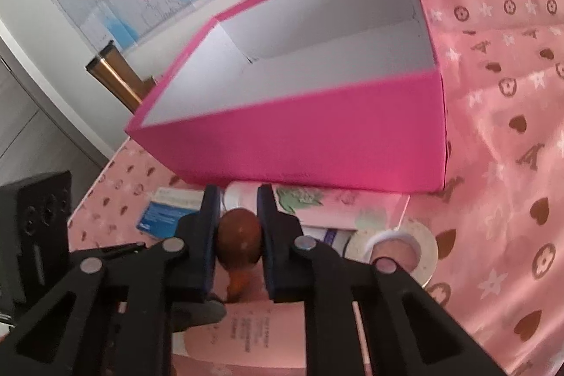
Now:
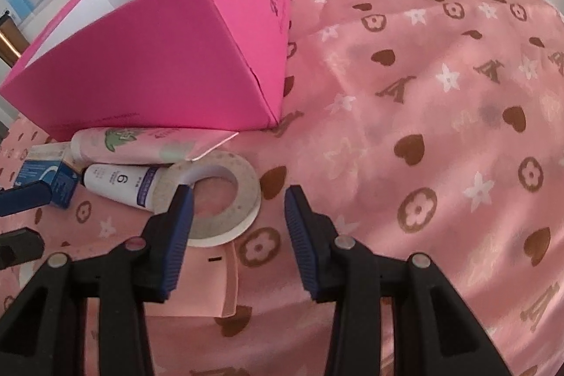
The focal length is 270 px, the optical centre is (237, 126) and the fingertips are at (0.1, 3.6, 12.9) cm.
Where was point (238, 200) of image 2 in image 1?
[422, 261]
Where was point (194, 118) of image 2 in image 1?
[368, 181]
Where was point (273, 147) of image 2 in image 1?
[444, 213]
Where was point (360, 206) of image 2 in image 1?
[507, 260]
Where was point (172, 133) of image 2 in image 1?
[357, 198]
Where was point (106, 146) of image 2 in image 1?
[282, 206]
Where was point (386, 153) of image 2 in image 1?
[525, 215]
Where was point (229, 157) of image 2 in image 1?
[409, 222]
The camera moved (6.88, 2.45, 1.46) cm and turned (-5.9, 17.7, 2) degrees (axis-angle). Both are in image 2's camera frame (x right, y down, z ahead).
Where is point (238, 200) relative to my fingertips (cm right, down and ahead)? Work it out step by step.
Same point in image 1: (422, 261)
Lens distortion: too large to triangulate
Depth ≈ 13.5 cm
Right of the camera = (x - centre x) * depth / focal length = (238 - 237) * 13.5 / 270 = 0.1 cm
Down from the camera = (y - centre y) * depth / focal length = (200 - 126) * 13.5 / 270 = 3.7 cm
From the fingertips = (right, down, depth) - fingertips = (0.1, 3.7, 13.5) - (0.1, 3.6, 12.9) = (0.0, 0.1, 0.6) cm
If I closed now, would that point be between the fingertips? maybe
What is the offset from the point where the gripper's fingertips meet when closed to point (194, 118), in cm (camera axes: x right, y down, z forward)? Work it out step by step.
Same point in image 1: (368, 181)
Lens distortion: too large to triangulate
Depth ≈ 17.6 cm
Right of the camera = (x - centre x) * depth / focal length = (194 - 237) * 17.6 / 270 = -2.8 cm
Down from the camera = (y - centre y) * depth / focal length = (118 - 126) * 17.6 / 270 = -0.5 cm
From the fingertips = (right, down, depth) - fingertips = (-2.8, -0.5, 17.6) - (0.1, 3.6, 12.9) = (-2.9, -4.1, 4.7) cm
If I closed now, would that point be between the fingertips? no
